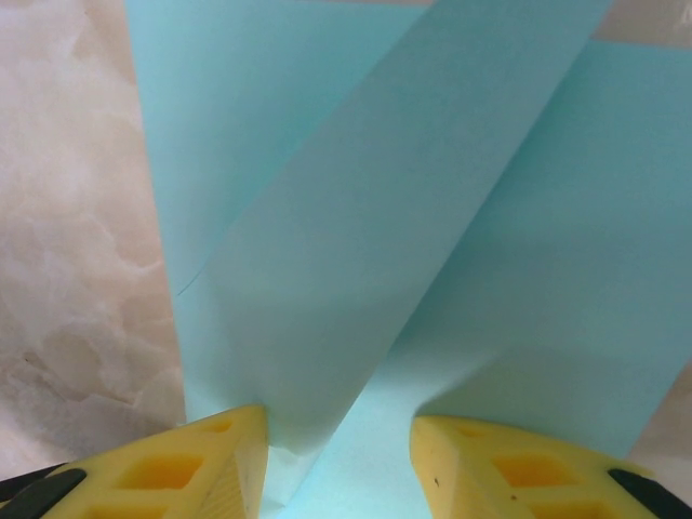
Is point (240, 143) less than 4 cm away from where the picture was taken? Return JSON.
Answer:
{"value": false}
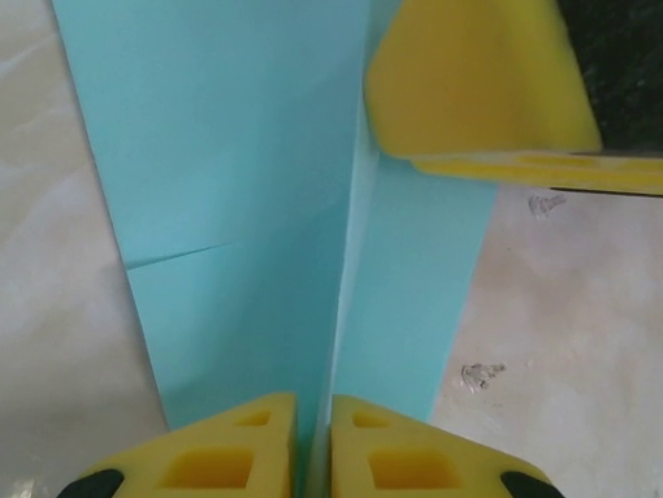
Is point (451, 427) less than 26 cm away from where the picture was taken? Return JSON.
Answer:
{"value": true}
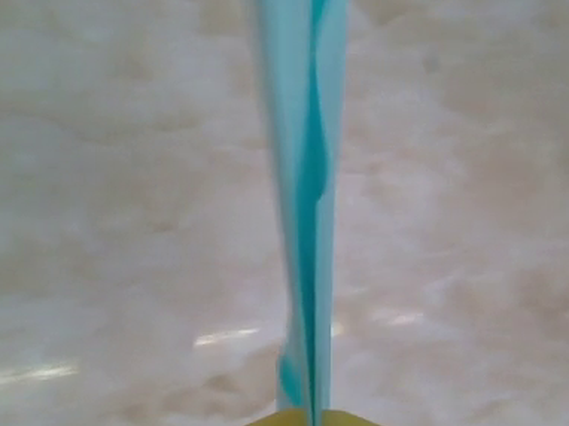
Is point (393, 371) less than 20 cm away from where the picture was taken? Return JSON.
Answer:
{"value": false}
